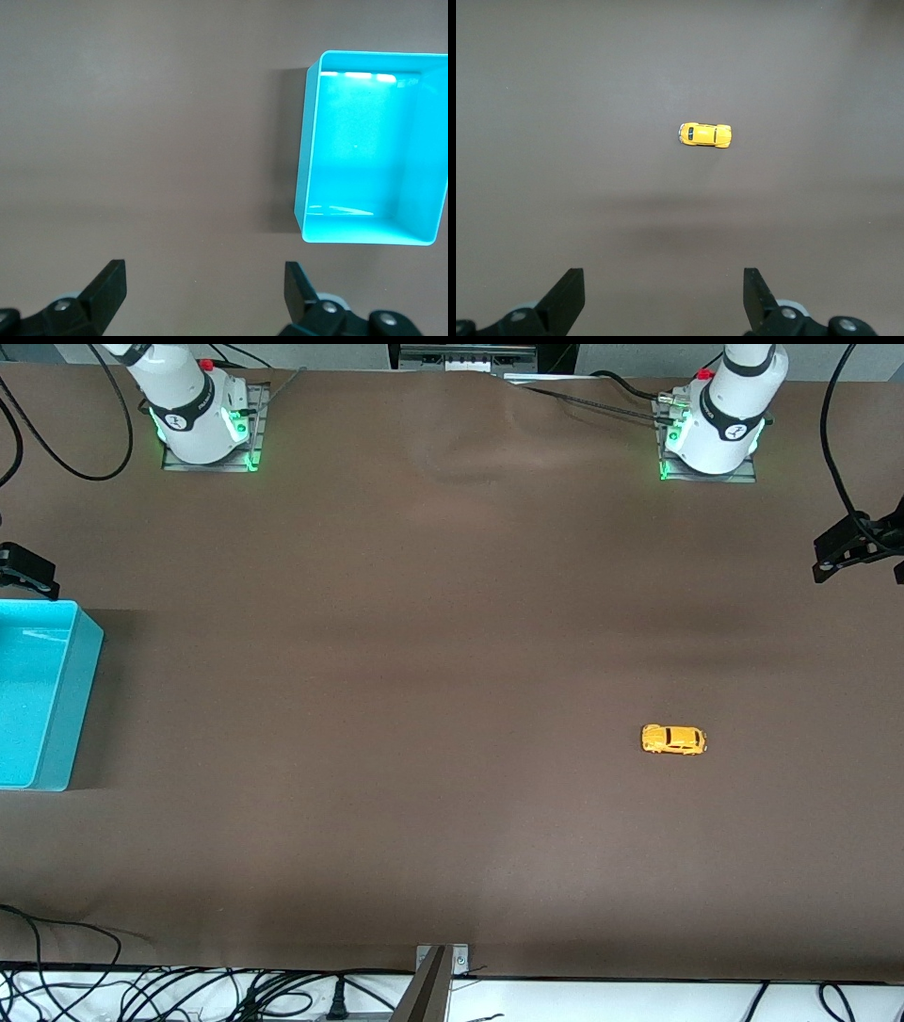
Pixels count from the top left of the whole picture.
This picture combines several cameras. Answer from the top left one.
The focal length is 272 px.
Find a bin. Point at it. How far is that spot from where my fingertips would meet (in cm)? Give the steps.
Where the fingertips would meet: at (207, 267), depth ≈ 16.4 cm
Bin: at (413, 237), depth ≈ 49.4 cm
Forward = object depth - fingertip depth = 49.4 - 16.4 = 33.0 cm
Right of the fingertips ≈ 35.7 cm
Down from the fingertips ≈ 6.7 cm
Total distance = sqrt(forward^2 + right^2 + down^2) = sqrt(33.0^2 + 35.7^2 + 6.7^2) = 49.1 cm
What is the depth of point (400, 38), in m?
0.501
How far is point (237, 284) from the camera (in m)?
0.616
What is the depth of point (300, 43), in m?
0.503
